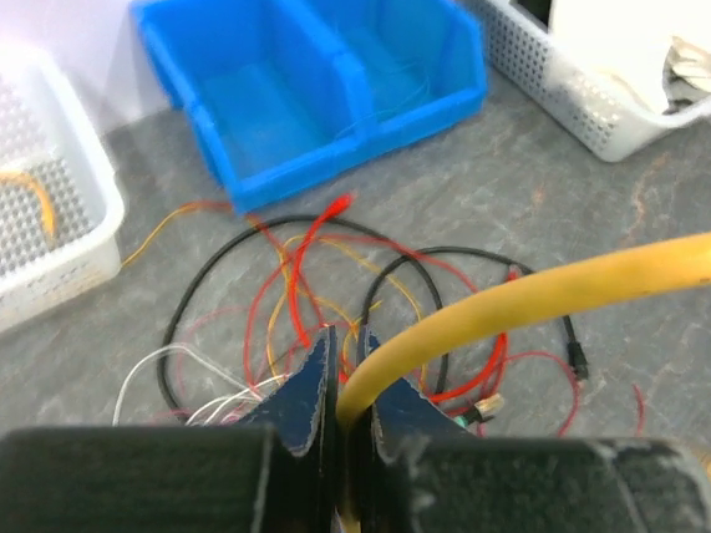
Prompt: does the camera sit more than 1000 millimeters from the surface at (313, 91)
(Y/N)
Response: N

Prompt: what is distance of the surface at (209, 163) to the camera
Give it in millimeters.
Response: Roughly 487 millimeters from the viewpoint.

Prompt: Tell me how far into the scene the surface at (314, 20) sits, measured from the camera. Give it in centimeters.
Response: The camera is 49.7 centimeters from the surface at (314, 20).

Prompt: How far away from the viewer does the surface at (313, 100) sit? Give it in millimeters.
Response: Looks like 554 millimeters.

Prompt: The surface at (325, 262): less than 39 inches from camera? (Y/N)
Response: Y

